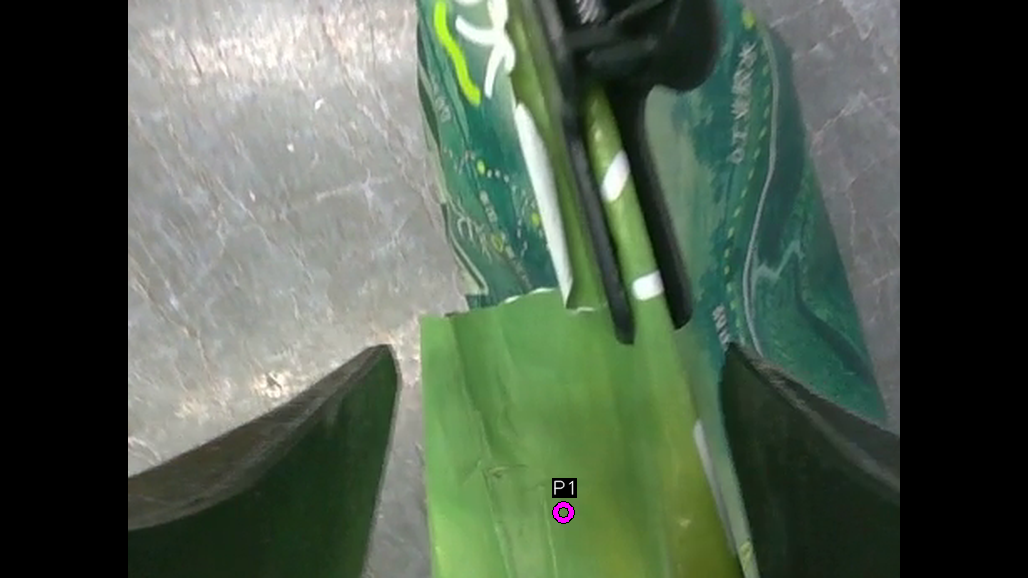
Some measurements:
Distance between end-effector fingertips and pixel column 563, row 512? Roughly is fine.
I'd put it at 3cm.
